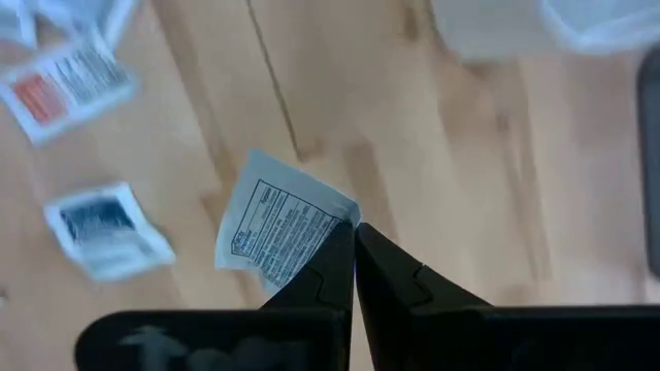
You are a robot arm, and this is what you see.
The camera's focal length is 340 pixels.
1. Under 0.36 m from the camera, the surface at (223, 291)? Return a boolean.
true
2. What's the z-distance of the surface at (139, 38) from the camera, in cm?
16.5 cm
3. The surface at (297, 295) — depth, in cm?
6.3 cm
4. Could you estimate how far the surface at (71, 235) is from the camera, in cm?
17.5 cm
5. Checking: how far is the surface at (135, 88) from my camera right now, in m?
0.168 m
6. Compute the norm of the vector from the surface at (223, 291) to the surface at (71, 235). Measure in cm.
8.4 cm
